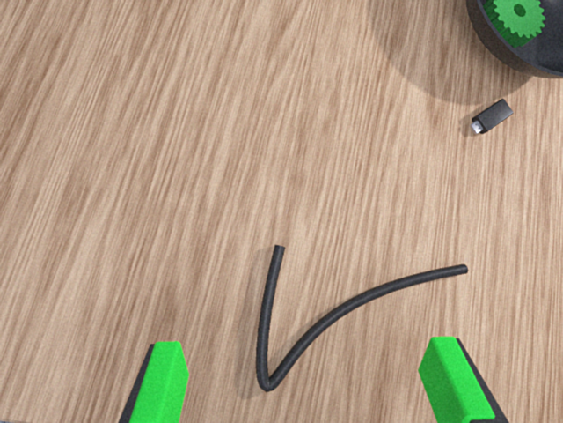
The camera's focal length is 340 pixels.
### Judge whether the plug at [491, 117] lies more than 0.2m away from the camera. Write 1 for yes and 0 for no.
1

### Which is nearest the camera out of the spot at pixel [398, 352] and the bowl at [533, 49]?
The spot at pixel [398, 352], it seems.

### Estimate how far from the lens the spot at pixel [57, 118] is.
The spot at pixel [57, 118] sits about 0.190m away.

### Is it the spot at pixel [219, 173] or the spot at pixel [533, 31] that's closer to the camera?
That's the spot at pixel [219, 173].

